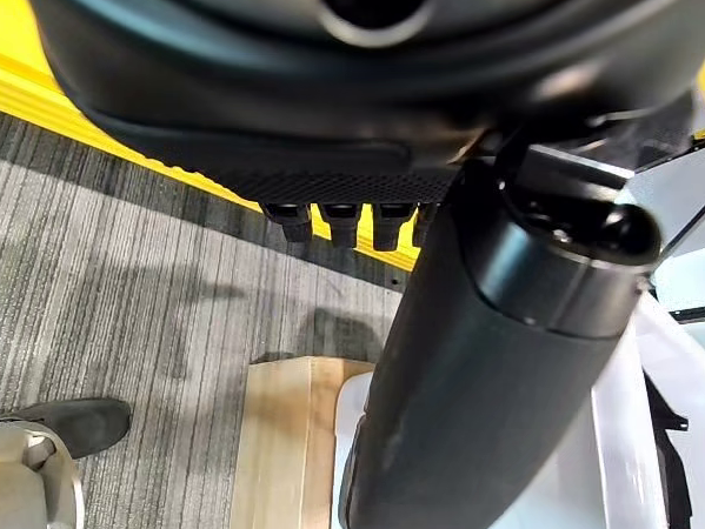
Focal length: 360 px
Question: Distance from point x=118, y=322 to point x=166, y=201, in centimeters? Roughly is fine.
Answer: Somewhere around 19 centimetres.

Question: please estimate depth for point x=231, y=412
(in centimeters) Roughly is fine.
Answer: Roughly 54 centimetres.

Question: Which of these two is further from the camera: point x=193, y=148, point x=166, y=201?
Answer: Probably point x=166, y=201.

